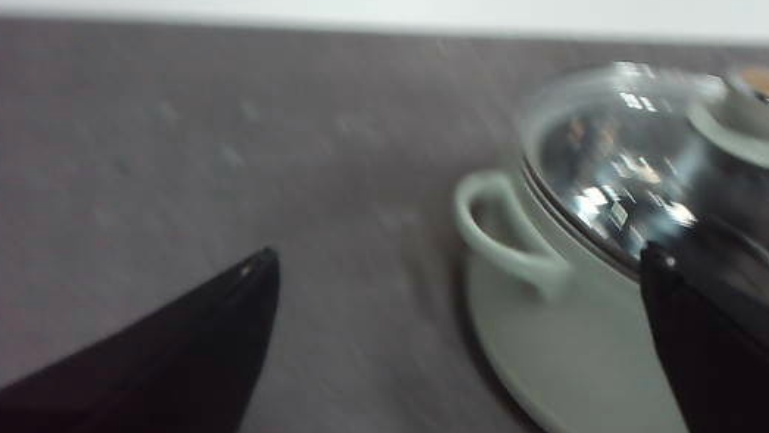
The sideways correction needed to align the end effector with the pot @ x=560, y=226 is 46 millimeters right.
To line up with the lid, the gripper must shift right.
